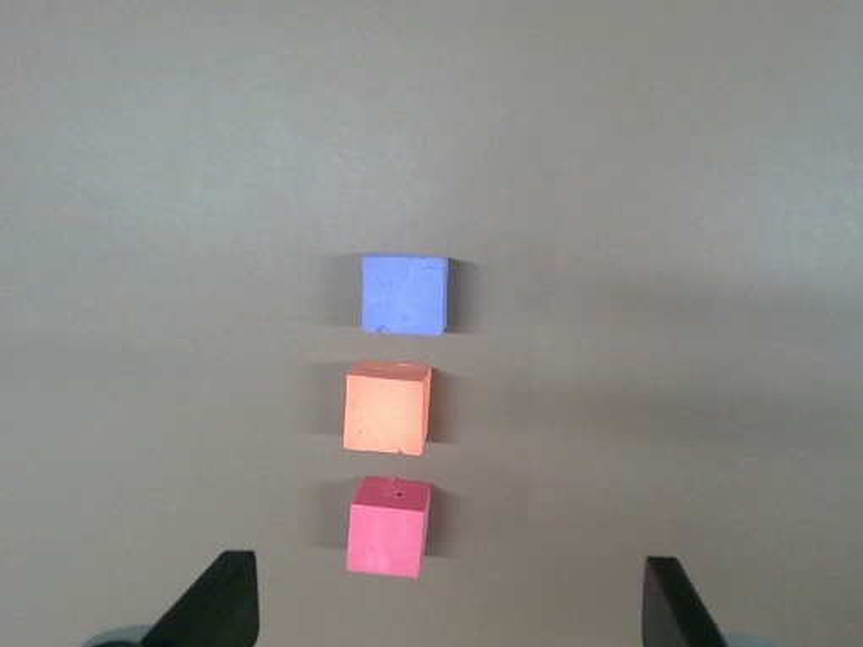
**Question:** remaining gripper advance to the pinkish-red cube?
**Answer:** around 35.9 centimeters

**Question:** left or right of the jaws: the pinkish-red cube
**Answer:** left

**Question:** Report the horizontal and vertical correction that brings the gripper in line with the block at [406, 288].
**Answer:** left 5.5 centimeters, then up 7.6 centimeters

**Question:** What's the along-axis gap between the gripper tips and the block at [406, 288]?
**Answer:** around 34.1 centimeters

